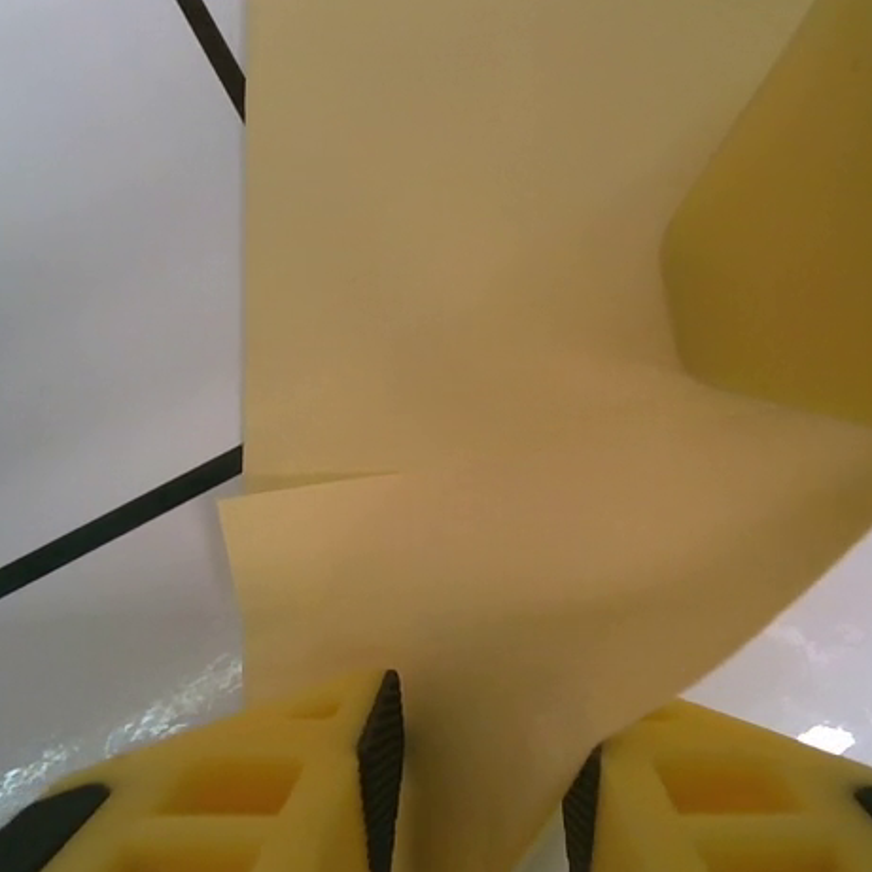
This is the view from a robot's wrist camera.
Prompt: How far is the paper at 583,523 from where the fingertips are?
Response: Approximately 1.2 inches.

